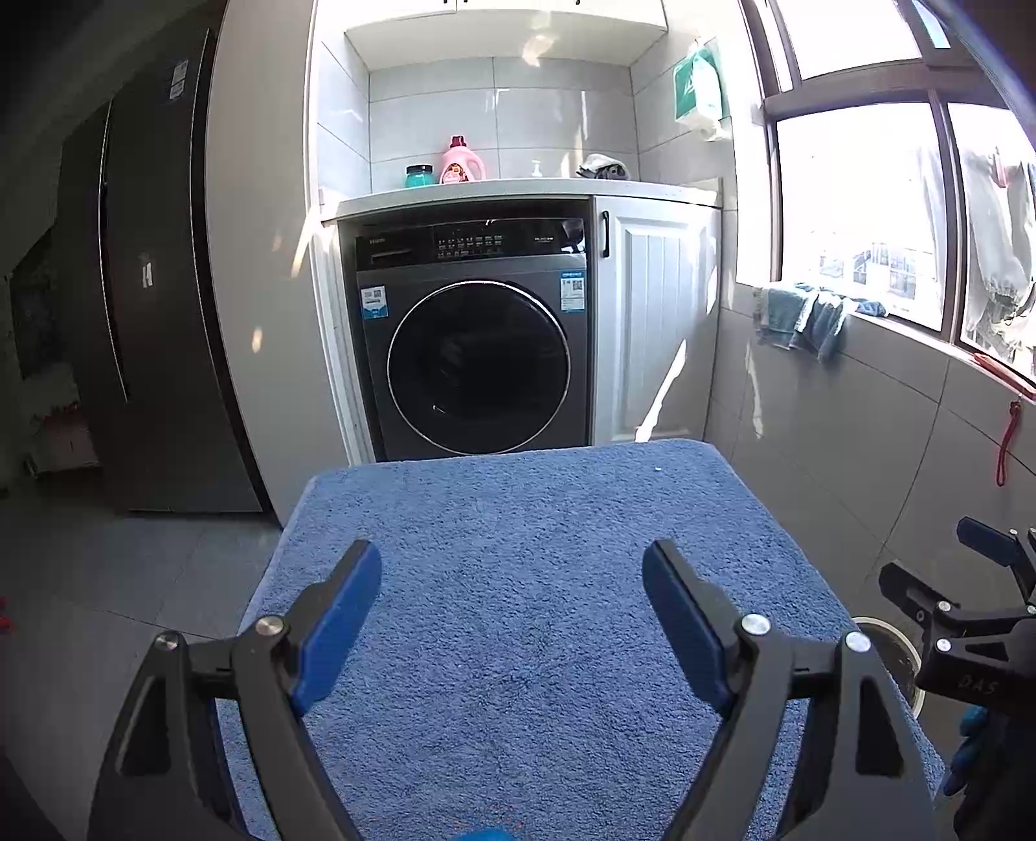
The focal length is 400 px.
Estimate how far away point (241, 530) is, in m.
1.14
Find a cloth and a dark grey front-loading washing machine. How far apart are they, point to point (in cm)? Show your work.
Cloth: at (512, 690), depth ≈ 25.2 cm
Dark grey front-loading washing machine: at (472, 314), depth ≈ 95.0 cm
Gap in the image plane ≈ 50.1 cm
Depth gap = 95.0 - 25.2 = 69.8 cm
Total distance = sqrt(gap in the image plane^2 + depth gap^2) = sqrt(50.1^2 + 69.8^2) = 85.9 cm
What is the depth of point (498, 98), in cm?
117.3
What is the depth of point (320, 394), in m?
0.94
